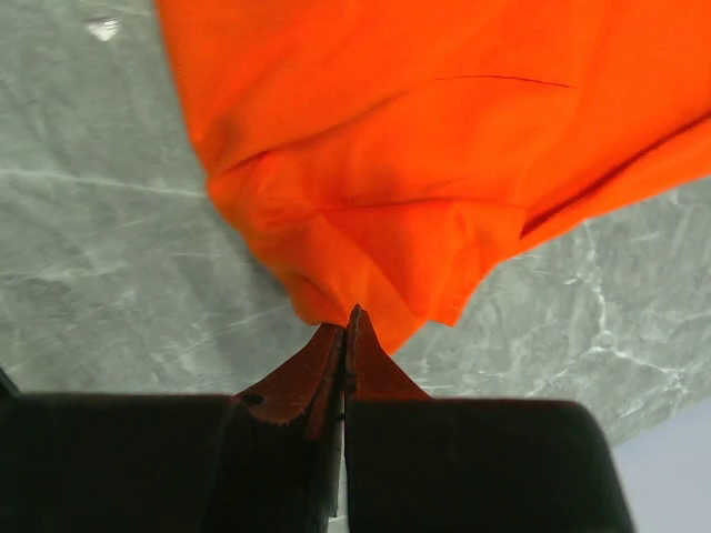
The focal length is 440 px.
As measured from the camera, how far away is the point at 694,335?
39.2 centimetres

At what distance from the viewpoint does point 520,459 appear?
3.1 cm

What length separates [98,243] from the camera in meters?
0.15

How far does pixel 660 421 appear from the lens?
467 mm

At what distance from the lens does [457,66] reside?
0.17 metres

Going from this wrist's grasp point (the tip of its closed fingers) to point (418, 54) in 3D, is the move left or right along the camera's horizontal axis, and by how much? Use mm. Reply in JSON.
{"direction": "right", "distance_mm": 25}

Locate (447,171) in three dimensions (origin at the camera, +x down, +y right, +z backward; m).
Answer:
(-0.039, 0.035, -0.185)

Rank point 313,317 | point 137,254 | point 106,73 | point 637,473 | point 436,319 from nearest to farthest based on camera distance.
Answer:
point 106,73 → point 137,254 → point 313,317 → point 436,319 → point 637,473

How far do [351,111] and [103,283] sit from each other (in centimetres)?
11.0

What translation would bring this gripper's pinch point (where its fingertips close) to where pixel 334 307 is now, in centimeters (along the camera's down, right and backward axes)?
(-0.1, -0.7, -3.0)

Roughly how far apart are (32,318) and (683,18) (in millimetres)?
297

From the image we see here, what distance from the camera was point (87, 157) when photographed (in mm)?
136

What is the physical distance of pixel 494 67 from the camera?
6.93 inches

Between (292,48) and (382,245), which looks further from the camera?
(382,245)

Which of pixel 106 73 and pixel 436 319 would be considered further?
pixel 436 319

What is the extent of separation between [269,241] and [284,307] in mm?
37

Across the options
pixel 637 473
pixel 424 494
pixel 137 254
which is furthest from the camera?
pixel 637 473

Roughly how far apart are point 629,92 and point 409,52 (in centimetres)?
12.1

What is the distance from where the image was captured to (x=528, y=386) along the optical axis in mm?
316

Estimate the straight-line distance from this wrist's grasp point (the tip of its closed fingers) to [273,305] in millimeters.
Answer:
55

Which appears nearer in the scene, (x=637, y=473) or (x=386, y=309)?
(x=386, y=309)

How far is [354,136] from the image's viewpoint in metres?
0.17

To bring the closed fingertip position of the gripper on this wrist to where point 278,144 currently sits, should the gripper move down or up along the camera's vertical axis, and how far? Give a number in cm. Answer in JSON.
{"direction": "up", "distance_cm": 6.1}

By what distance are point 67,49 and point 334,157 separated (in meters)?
0.09

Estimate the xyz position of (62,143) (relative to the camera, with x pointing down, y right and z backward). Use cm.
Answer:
(-3.7, -9.2, -13.2)

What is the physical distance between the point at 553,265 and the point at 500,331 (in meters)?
0.05

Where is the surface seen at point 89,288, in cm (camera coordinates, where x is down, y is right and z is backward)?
(0.9, -9.9, -15.6)
